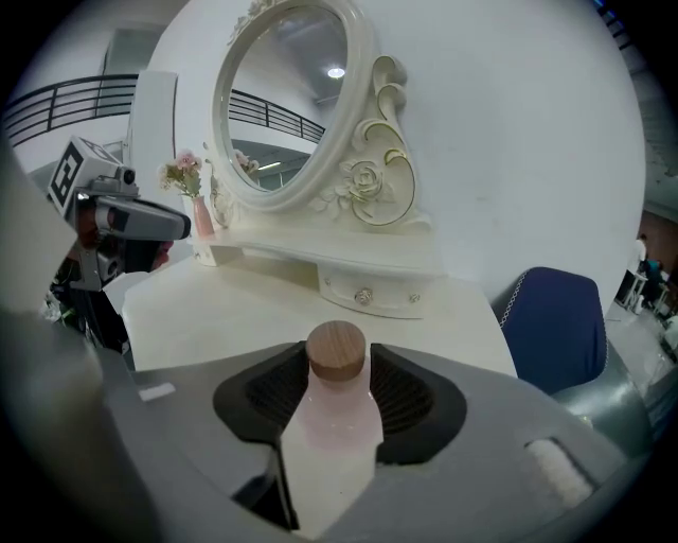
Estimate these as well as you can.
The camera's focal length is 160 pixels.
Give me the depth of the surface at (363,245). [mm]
247
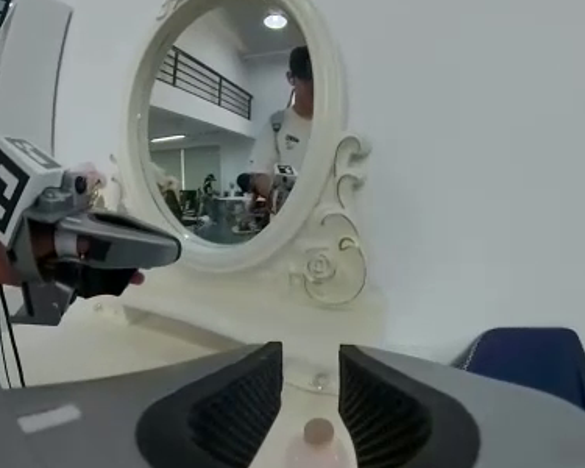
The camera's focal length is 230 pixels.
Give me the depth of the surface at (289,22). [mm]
352
